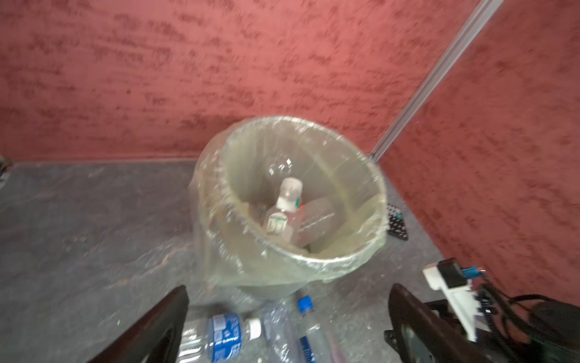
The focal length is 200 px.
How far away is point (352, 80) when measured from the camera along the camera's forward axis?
2.026 feet

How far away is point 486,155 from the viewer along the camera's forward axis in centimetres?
60.3

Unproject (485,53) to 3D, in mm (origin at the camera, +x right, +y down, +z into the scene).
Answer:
(577, -345, 591)

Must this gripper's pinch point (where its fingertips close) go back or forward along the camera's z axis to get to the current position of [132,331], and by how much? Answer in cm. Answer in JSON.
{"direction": "back", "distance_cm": 2.8}

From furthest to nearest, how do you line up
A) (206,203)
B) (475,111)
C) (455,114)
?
1. (455,114)
2. (475,111)
3. (206,203)

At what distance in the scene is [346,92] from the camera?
64.6 centimetres

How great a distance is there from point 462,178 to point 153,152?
0.960 metres

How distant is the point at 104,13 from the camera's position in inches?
13.80

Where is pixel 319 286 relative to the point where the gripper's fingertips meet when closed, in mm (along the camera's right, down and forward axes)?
(78, 192, 402)

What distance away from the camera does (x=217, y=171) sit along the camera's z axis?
0.841 ft

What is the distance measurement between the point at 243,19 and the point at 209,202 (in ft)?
1.232

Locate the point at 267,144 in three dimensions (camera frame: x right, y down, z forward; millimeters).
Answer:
(-39, -65, 396)

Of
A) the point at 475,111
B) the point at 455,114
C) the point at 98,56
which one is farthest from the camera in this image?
the point at 455,114

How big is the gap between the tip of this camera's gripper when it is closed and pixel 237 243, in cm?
14.4

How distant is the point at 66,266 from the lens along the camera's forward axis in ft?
1.252

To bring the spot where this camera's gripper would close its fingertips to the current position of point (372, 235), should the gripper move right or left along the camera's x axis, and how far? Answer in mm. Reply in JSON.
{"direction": "right", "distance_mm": 113}

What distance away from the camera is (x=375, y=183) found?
34.1 cm

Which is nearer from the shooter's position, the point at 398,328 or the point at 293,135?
the point at 398,328

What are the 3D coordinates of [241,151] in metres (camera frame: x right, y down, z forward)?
(-0.080, -0.046, 0.349)

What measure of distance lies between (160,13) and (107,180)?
1.250ft

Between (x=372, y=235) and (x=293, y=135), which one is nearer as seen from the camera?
(x=372, y=235)

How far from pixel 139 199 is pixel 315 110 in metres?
0.546

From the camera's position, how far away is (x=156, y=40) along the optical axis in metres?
0.398

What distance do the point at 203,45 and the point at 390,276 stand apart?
2.329 ft

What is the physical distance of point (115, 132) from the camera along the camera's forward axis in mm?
510

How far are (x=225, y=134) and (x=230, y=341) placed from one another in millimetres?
318

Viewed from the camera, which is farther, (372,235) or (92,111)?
(92,111)
